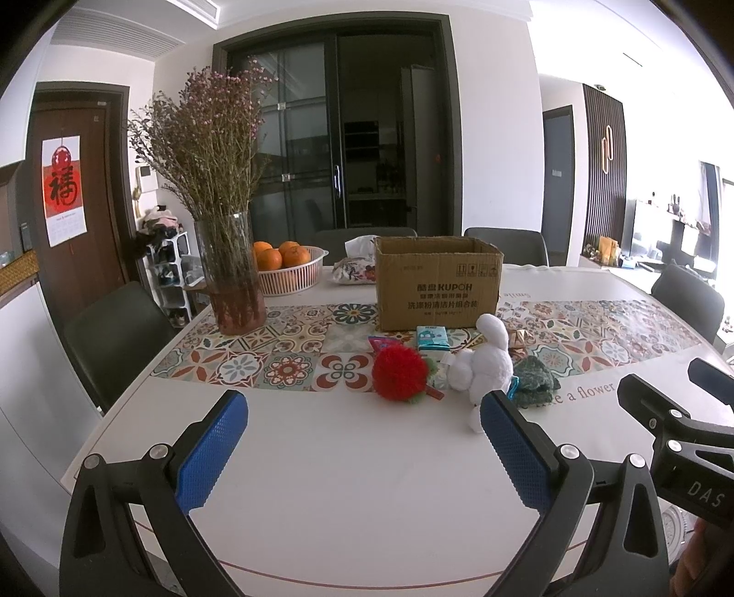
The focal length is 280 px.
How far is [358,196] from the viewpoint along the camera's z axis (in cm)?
188.3

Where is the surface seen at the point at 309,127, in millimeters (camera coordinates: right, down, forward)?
(-346, -1173, 1489)

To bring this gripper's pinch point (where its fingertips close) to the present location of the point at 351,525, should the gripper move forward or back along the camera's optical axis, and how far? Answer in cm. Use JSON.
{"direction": "forward", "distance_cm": 8.9}

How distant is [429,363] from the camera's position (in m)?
0.383

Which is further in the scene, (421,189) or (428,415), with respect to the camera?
(421,189)

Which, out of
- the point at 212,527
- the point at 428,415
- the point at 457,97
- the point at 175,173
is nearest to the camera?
the point at 212,527

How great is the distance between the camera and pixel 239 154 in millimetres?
427

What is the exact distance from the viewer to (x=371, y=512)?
23.2cm

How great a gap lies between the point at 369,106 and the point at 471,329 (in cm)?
182.4

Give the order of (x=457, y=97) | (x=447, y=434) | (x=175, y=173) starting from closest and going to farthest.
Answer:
(x=447, y=434) < (x=175, y=173) < (x=457, y=97)

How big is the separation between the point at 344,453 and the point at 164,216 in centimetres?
204.1

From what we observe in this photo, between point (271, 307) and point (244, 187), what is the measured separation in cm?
30.4

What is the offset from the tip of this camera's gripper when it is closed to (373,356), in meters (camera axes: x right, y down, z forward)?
(0.016, 0.040, 0.344)

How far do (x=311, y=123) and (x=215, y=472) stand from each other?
1.900 metres

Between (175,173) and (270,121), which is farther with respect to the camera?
(270,121)

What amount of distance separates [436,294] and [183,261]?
1.833m

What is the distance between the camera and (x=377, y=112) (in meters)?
1.612

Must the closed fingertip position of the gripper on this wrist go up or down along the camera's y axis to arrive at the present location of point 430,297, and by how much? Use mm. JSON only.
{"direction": "up", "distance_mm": 62}

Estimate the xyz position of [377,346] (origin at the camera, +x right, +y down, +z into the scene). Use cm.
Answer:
(2.3, 5.6, 46.0)

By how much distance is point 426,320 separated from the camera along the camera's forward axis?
522 mm

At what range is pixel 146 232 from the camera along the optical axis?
1.427 m

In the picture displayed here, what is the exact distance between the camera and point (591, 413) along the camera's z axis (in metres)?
0.295

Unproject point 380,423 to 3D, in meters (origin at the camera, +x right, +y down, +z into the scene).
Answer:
(0.022, 0.142, 0.342)

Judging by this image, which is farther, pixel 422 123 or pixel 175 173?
pixel 422 123

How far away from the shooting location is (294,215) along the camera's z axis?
1.761m

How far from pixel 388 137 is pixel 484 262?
1.667 m

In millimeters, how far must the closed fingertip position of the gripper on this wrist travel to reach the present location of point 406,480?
204
